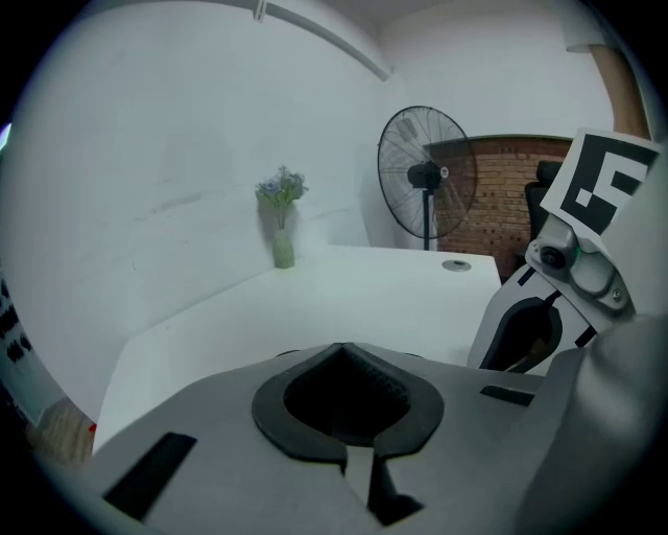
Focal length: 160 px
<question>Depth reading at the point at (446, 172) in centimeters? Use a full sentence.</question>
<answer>The photo places the point at (446, 172) at a depth of 67.9 cm.</answer>
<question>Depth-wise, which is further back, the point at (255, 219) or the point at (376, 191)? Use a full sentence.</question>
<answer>As for the point at (255, 219) and the point at (376, 191), the farther away is the point at (376, 191).</answer>
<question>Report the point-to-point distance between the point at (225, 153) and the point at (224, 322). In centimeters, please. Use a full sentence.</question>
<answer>A string stretched from the point at (225, 153) to the point at (224, 322) would measure 48.6 cm.</answer>
